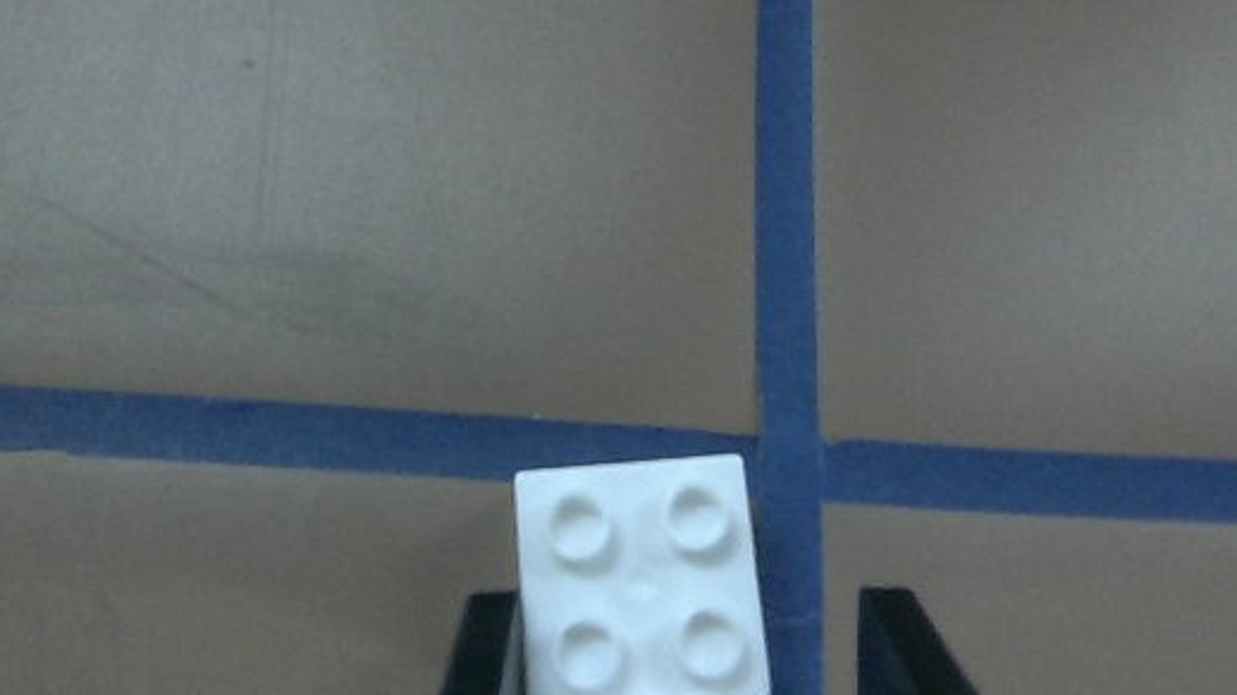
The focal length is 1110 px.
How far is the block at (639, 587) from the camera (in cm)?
15.2
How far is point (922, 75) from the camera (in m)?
0.20
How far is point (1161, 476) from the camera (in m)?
0.18
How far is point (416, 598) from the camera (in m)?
0.17
